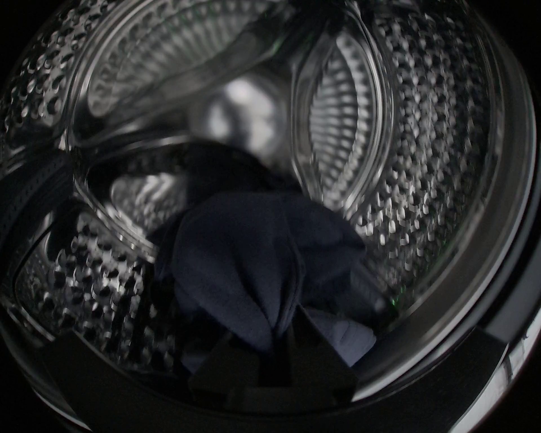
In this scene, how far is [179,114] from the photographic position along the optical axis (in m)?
0.11

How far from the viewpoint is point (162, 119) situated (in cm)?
10.8

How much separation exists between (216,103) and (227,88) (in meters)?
0.02

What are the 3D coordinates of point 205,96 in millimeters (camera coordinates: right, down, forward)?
(-59, -110, 105)

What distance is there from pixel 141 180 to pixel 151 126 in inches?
2.58

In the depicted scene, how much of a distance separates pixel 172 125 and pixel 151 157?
0.04 metres

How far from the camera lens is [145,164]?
13.0cm

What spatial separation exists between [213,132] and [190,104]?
0.117ft

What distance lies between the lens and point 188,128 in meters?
0.12

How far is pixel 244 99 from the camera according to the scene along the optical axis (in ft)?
0.39

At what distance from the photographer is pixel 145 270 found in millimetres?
171

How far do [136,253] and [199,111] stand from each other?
219 millimetres

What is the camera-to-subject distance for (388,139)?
0.19 metres

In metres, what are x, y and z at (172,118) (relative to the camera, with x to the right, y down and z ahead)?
(-0.095, -0.095, 0.111)

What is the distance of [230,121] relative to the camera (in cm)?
12.7

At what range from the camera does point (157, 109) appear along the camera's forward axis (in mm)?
101

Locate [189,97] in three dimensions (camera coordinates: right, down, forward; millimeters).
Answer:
(-75, -110, 102)
